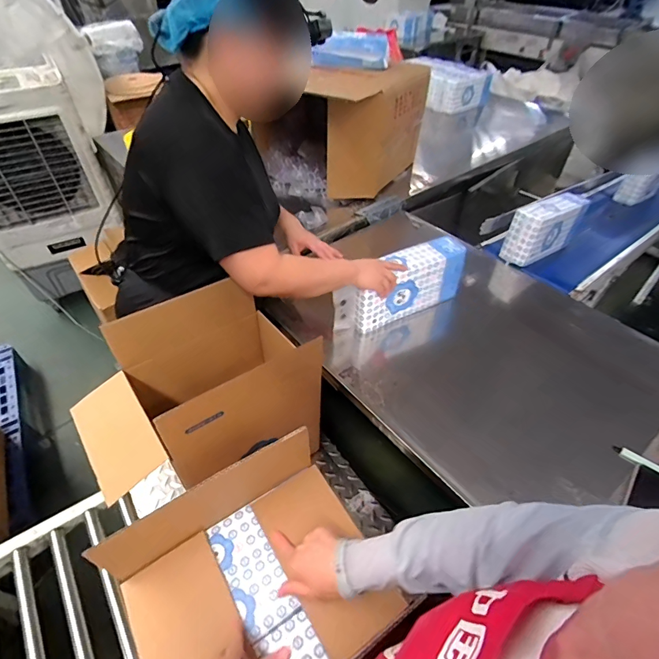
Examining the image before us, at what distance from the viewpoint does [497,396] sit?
4.773 feet

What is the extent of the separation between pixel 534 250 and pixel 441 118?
1.43m

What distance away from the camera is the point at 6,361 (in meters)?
1.85

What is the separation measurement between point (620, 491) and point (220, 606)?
30.93 inches

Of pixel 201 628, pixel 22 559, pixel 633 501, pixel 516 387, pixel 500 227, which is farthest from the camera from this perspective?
pixel 516 387

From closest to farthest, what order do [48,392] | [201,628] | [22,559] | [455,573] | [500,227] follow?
[455,573] → [201,628] → [22,559] → [500,227] → [48,392]

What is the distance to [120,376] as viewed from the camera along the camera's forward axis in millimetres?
839

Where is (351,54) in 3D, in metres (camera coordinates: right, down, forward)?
(0.074, -0.920, 1.303)

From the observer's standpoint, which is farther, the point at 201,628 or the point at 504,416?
the point at 504,416

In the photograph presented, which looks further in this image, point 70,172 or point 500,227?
point 70,172

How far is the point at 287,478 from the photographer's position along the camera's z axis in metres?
0.68

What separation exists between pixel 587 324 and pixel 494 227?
421 millimetres

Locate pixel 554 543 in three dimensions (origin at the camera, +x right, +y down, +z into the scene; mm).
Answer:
(204, 193, 352)

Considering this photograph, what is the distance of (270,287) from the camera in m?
0.79

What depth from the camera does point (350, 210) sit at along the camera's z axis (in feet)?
4.78

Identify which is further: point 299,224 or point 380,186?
point 380,186

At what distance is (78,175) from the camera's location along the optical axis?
1.93m

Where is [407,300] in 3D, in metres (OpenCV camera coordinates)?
(0.210, -0.077, 1.056)

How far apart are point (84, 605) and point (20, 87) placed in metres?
1.94

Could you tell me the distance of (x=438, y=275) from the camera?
41.58 inches

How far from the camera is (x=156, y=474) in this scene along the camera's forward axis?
101.2cm

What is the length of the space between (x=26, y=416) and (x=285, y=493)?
5.611 ft

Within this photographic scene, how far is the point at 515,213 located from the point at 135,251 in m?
1.12
